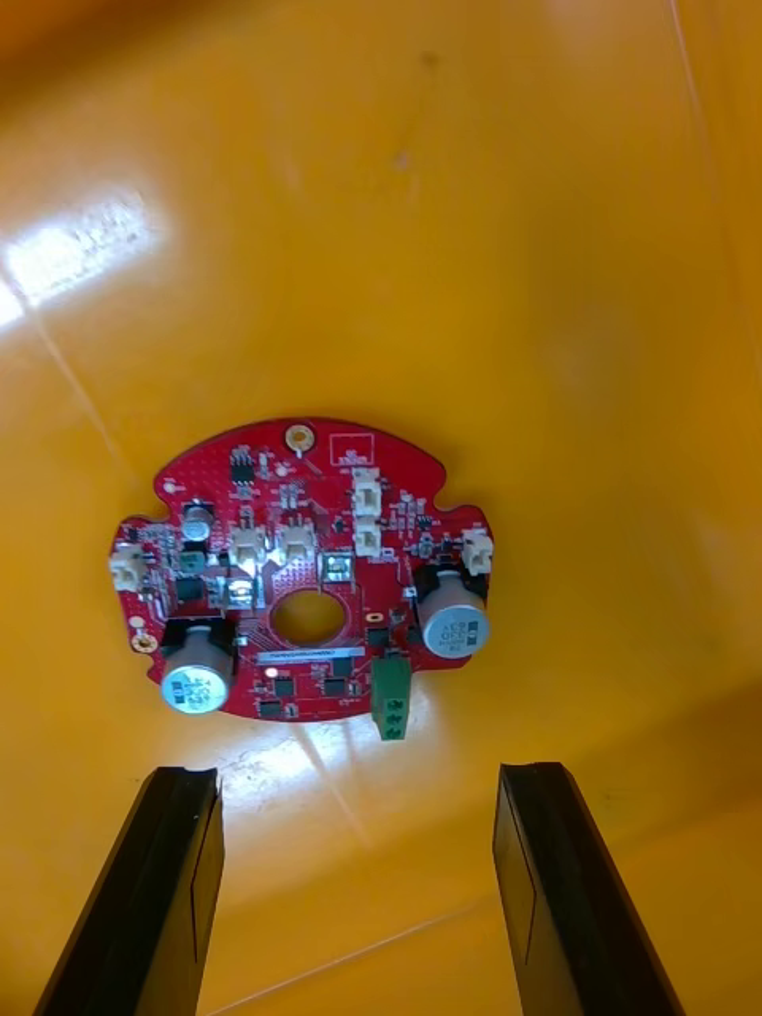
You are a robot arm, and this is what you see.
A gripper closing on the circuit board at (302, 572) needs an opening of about 0.090 metres.
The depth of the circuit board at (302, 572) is 0.151 metres.
